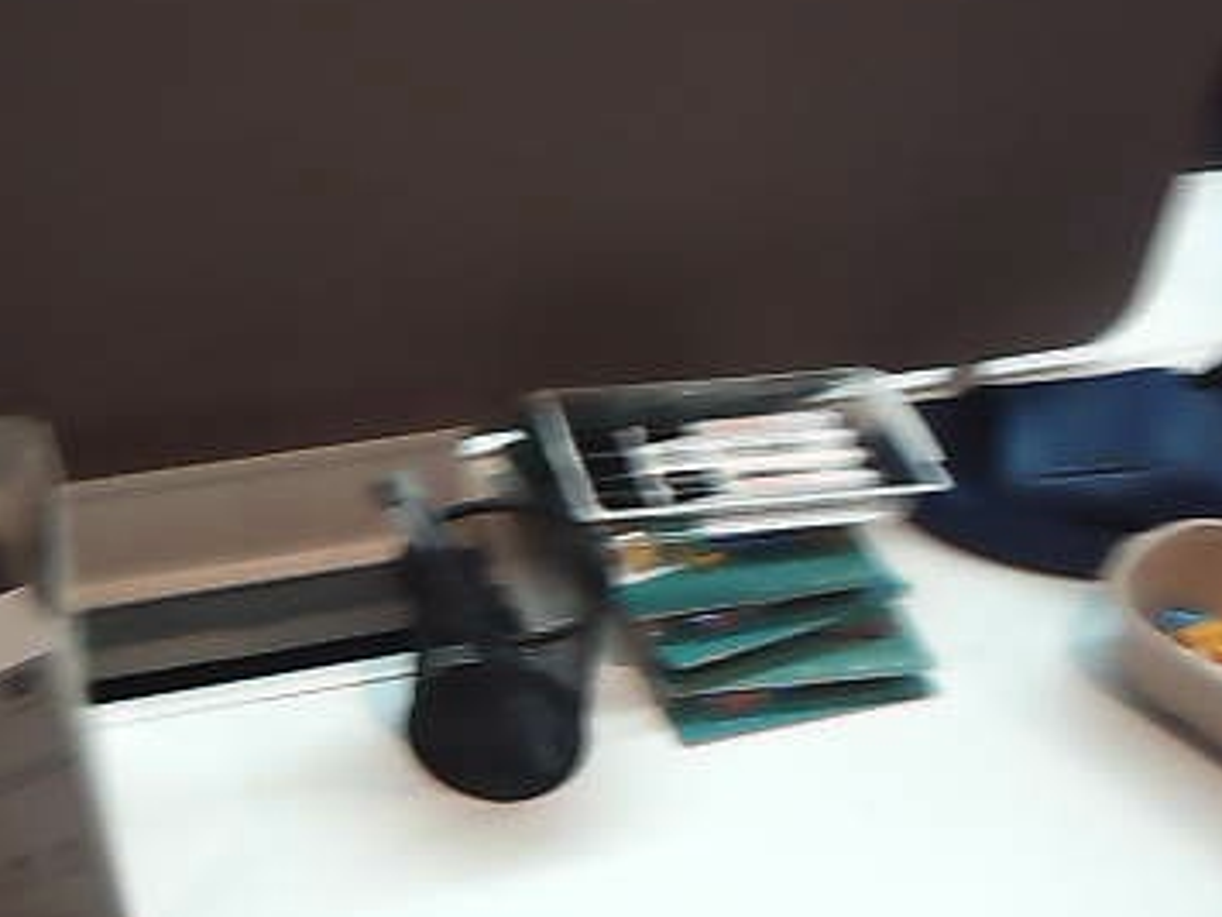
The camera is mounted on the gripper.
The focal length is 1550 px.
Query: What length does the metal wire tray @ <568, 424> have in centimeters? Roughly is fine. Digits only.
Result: 18
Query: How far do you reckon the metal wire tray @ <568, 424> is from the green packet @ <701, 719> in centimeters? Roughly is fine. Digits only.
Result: 16
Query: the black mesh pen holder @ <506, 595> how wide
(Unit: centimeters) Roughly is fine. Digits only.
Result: 8
